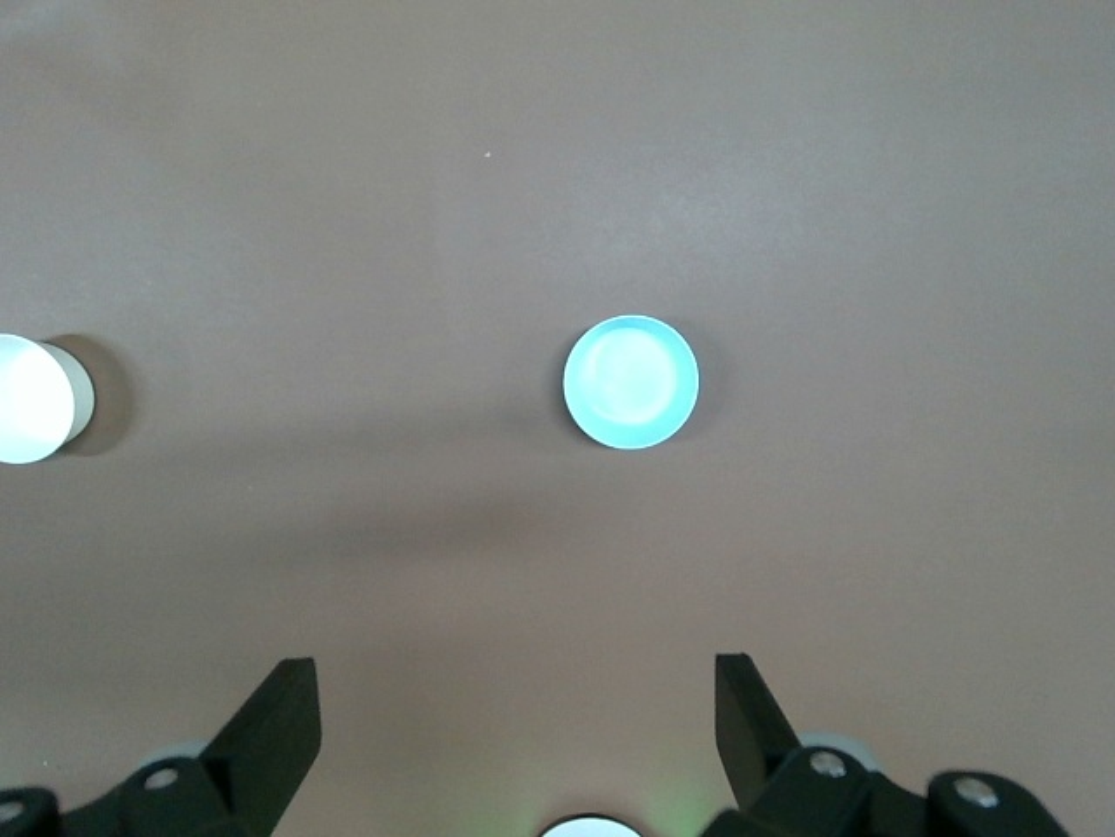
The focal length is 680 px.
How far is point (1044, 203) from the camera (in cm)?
59.9
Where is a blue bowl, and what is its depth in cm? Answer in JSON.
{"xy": [629, 384], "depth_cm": 63.2}
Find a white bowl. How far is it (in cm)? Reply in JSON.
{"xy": [27, 398], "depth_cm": 59.7}
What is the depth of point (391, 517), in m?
0.671
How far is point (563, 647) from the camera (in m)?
0.691
